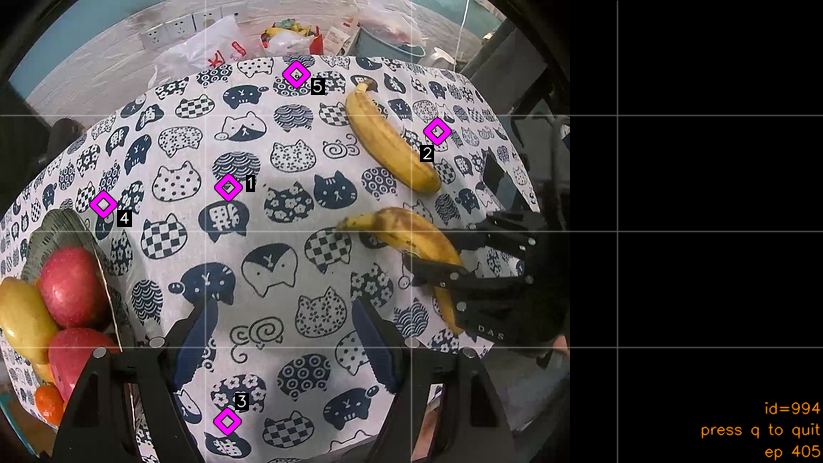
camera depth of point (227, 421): 11.9 centimeters
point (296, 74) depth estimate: 19.7 centimeters
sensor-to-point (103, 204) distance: 16.6 centimeters
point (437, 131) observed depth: 21.5 centimeters
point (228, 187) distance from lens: 17.1 centimeters
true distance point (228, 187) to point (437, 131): 27.8 centimeters
